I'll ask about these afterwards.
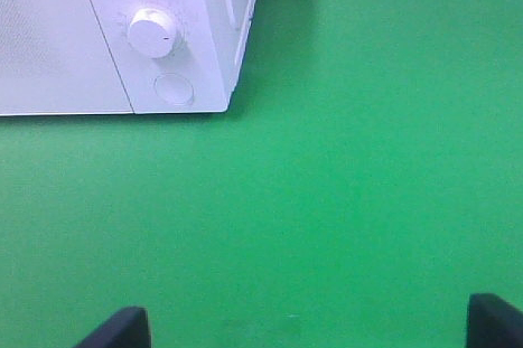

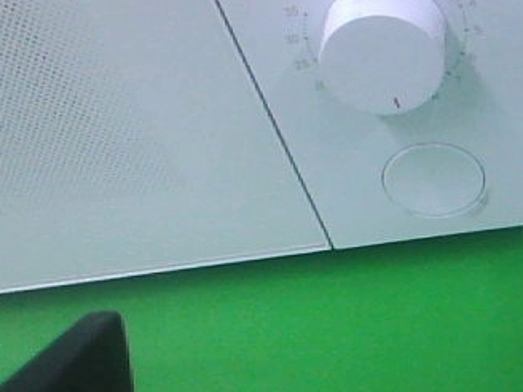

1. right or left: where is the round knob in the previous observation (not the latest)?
Left
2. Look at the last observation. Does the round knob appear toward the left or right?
Right
